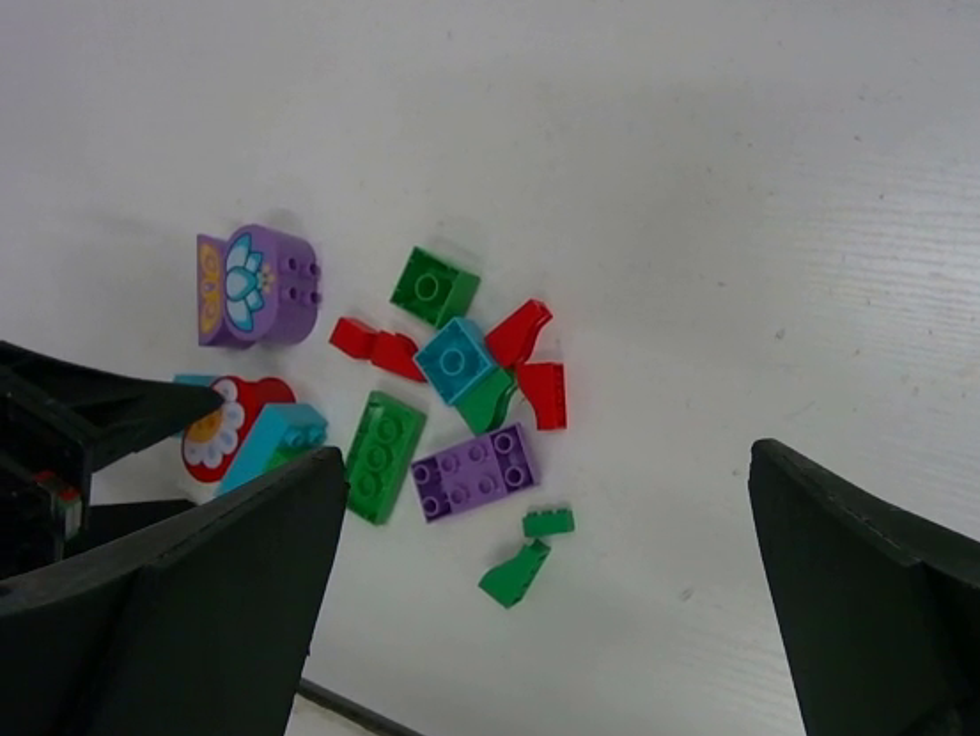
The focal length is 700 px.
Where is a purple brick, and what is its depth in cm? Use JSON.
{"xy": [486, 469], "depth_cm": 33.4}
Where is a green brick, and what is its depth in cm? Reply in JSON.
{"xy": [387, 433], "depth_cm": 36.9}
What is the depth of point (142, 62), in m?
0.458
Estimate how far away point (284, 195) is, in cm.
41.0
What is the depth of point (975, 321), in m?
0.281
